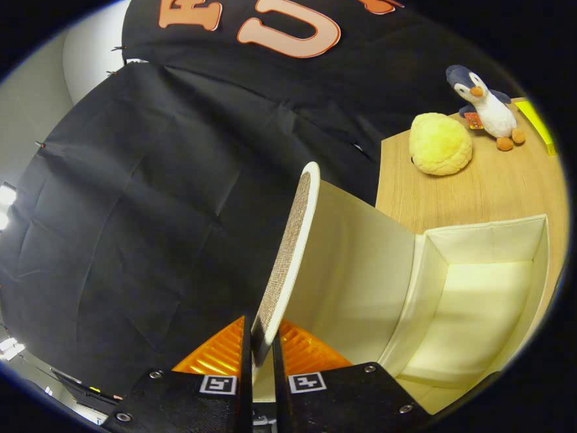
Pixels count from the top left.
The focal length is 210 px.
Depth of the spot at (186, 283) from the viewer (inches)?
Roughly 28.5in

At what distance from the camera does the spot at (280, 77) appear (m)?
Roughly 0.709m

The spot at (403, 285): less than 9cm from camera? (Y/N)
N

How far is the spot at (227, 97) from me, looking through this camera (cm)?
Roughly 78.8cm

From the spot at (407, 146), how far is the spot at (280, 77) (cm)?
Roughly 57.2cm

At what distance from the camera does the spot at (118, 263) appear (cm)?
Roughly 60.6cm

